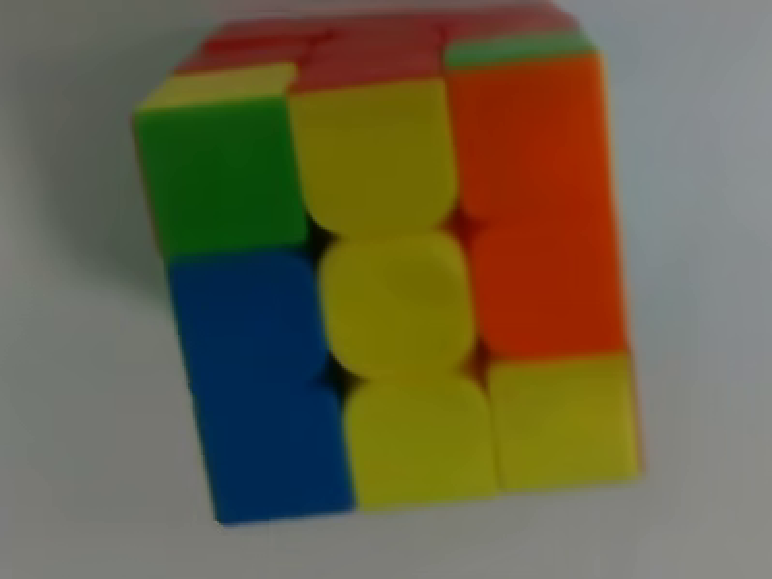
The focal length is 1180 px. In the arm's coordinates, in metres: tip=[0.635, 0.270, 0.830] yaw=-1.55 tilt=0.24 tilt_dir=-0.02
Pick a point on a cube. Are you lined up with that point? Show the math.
Cube: pixel (395, 289)
Where the gripper would land: (446, 419)
Gap right in the image ≈ -0.006 m
Gap up in the image ≈ 0.017 m
Image right, in the arm's axes = (cos(yaw), sin(yaw)) = (cos(-1.55), sin(-1.55)) = (0.021, -1.000)
Image up, in the arm's axes = (-sin(yaw), cos(yaw)) = (1.000, 0.021)
Move = gap right × image right + gap up × image up = -0.006 × (0.021, -1.000) + 0.017 × (1.000, 0.021) = (0.017, 0.006) m
New position = tip + move = (0.635, 0.270) + (0.017, 0.006) = (0.652, 0.276) m
Length of the move = √(0.017² + 0.006²) = 0.018 m
Lined up (within 0.02 m)? 0.018 < 0.02, so yes
